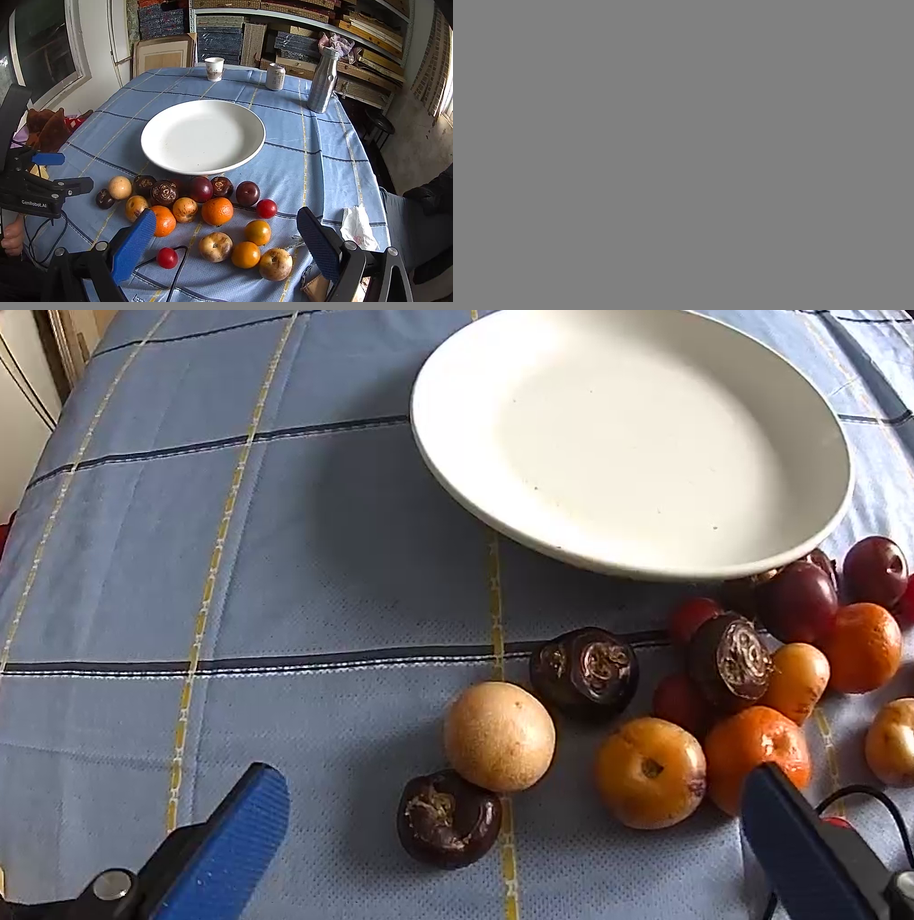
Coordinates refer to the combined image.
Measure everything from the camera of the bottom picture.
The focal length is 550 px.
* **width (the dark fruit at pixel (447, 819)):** 1.6 in
